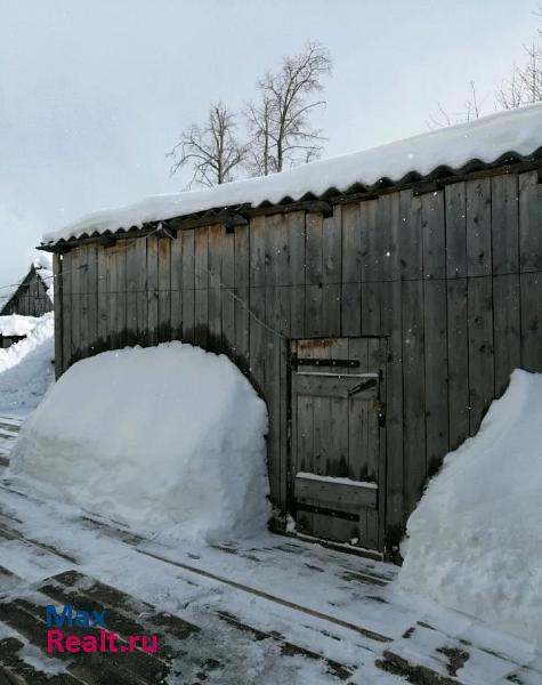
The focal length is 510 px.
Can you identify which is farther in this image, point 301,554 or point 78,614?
point 301,554

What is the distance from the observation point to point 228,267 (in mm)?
6488

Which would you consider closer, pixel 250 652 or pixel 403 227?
pixel 250 652

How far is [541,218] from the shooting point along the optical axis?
435 cm

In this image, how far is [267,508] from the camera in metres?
5.95

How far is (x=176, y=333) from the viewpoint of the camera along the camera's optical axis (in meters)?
7.09

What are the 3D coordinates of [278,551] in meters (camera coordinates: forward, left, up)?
(5.23, -0.08, -2.13)

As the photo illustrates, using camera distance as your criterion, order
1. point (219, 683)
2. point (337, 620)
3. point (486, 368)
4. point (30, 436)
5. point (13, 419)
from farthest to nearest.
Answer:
point (13, 419)
point (30, 436)
point (486, 368)
point (337, 620)
point (219, 683)

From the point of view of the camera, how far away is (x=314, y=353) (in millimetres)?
5730

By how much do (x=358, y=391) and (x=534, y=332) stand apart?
1.76m

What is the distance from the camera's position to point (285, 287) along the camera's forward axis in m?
5.94

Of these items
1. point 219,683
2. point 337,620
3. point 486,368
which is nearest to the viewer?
point 219,683

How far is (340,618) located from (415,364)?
2.36m

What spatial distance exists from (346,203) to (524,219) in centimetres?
178

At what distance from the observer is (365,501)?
17.3 ft

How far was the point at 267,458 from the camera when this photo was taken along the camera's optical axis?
609 centimetres

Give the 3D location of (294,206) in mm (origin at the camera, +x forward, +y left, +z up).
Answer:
(5719, -267, 1518)

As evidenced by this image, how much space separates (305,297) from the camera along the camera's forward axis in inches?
228

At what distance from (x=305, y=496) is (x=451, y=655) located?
2608mm

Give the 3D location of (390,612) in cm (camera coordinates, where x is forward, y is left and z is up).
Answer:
(388, -90, -204)

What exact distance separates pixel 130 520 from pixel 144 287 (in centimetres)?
327

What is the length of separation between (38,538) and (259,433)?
2.60 meters

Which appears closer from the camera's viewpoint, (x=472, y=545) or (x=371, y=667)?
(x=371, y=667)
